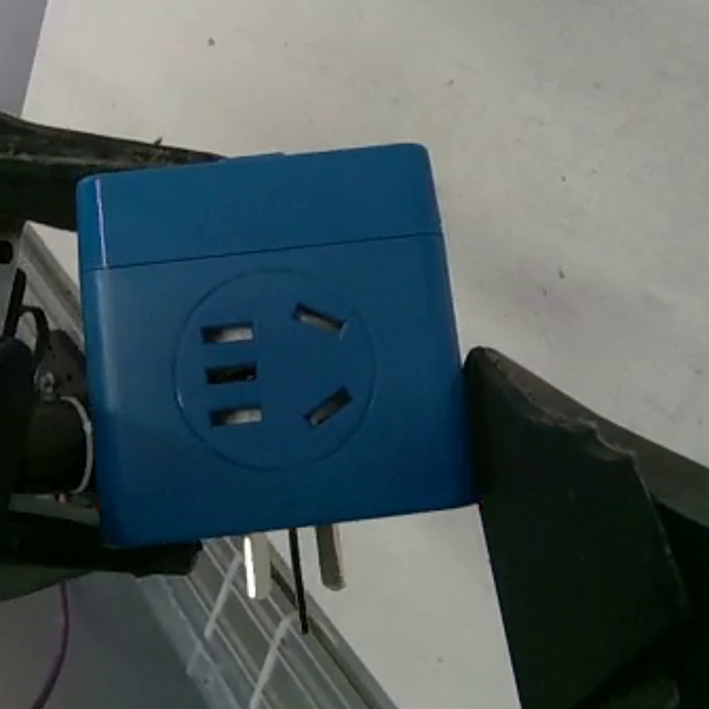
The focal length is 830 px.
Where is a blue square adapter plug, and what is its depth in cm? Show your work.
Position in the image: (273, 342)
Endpoints: (250, 159), (289, 527)
Apparent size = sqrt((289 - 250)**2 + (527 - 159)**2) = 370 px
Real size ~ 5.9 cm
Distance from the camera = focal length * real size / apparent size = 830 * 5.9 / 370 = 13.2 cm
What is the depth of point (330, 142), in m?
0.38
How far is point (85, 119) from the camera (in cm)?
56.6
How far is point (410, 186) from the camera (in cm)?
13.6
